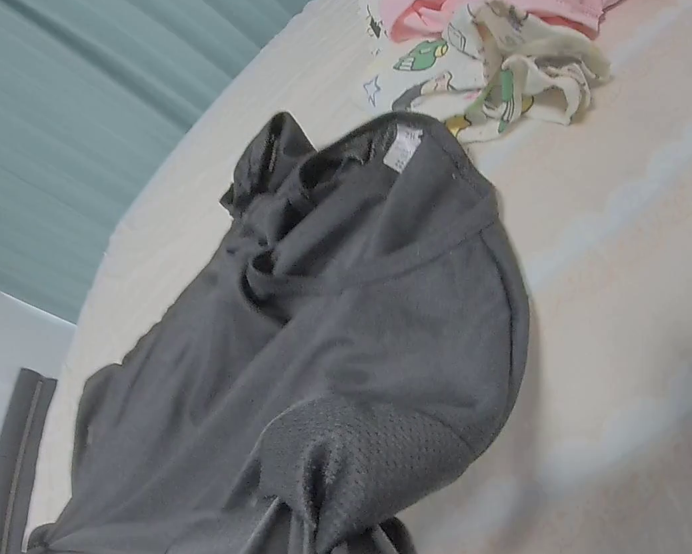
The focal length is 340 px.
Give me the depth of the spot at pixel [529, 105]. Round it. 19 centimetres
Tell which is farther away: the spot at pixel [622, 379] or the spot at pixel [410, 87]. the spot at pixel [410, 87]
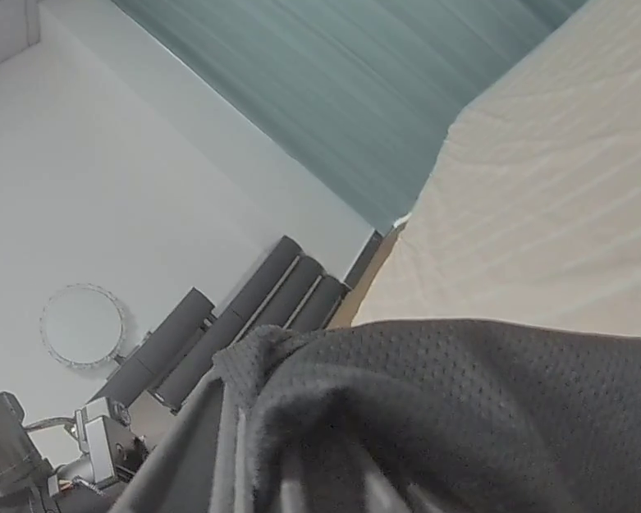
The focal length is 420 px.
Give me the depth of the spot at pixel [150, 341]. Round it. 211 centimetres
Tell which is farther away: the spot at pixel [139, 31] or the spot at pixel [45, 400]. the spot at pixel [139, 31]
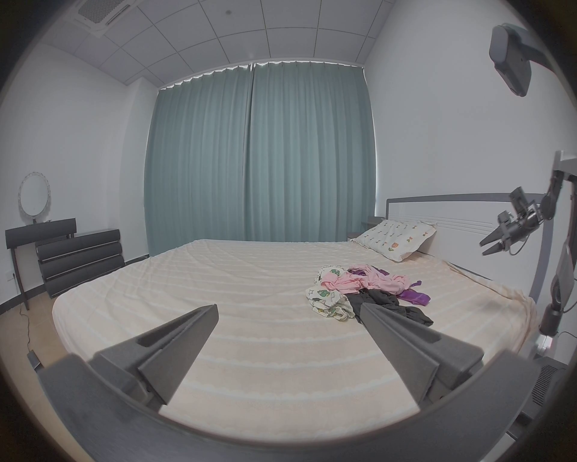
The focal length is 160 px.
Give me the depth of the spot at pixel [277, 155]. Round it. 175 centimetres
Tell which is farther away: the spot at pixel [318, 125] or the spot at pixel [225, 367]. the spot at pixel [318, 125]
